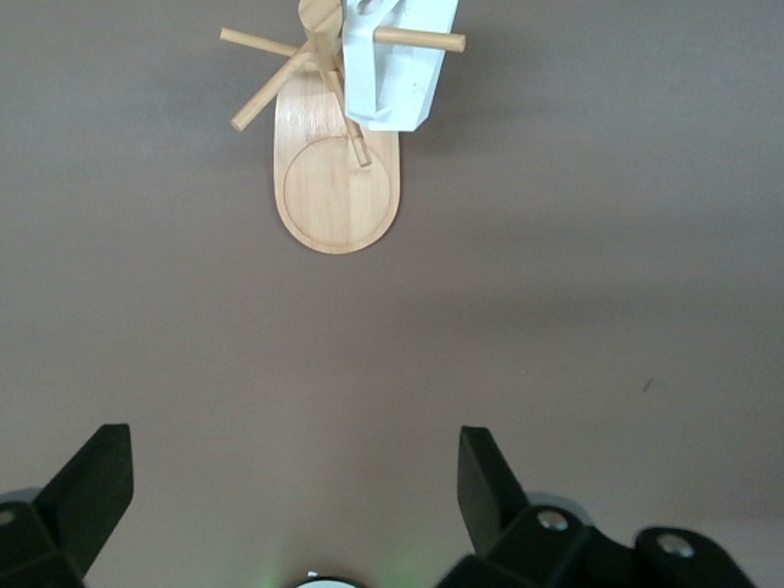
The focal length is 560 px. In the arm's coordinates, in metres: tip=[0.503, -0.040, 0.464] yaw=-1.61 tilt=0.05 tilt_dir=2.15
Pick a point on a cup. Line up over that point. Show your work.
Cup: at (400, 59)
Spot straight below the gripper: (339, 254)
Offset right in the image ≈ 0.051 m
Offset up in the image ≈ 0.164 m
Image right, in the arm's axes = (cos(yaw), sin(yaw)) = (cos(-1.61), sin(-1.61)) = (-0.039, -0.999)
Image up, in the arm's axes = (-sin(yaw), cos(yaw)) = (0.999, -0.039)
Move = offset right * image right + offset up * image up = 0.051 * (-0.039, -0.999) + 0.164 * (0.999, -0.039) = (0.162, -0.057) m
Goal = tip + move = (0.503, -0.040) + (0.162, -0.057) = (0.665, -0.097) m
Length of the move = sqrt(0.162^2 + (-0.057)^2) = 0.172 m
Lined up before the move (within 0.02 m)? 0.172 >= 0.02, so no
